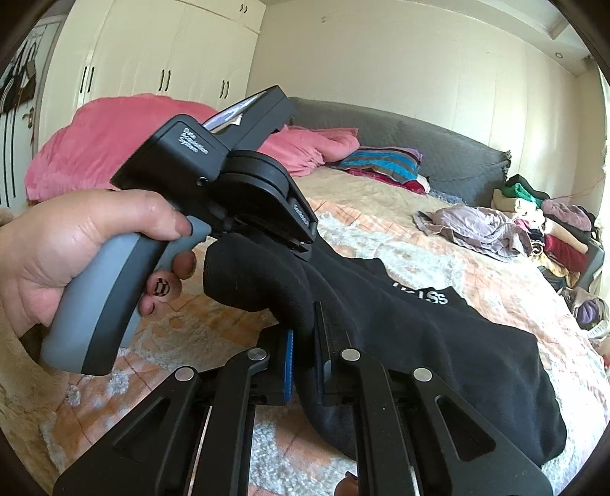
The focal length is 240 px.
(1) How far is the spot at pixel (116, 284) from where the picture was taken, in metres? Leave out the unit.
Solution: 0.08
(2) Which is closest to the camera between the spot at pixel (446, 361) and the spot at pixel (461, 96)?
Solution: spot at pixel (446, 361)
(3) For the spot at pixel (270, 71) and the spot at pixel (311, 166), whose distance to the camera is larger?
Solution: spot at pixel (270, 71)
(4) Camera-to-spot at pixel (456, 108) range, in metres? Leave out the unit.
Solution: 1.52
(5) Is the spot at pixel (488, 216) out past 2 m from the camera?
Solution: no
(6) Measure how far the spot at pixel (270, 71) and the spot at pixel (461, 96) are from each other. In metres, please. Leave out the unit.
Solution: 2.08
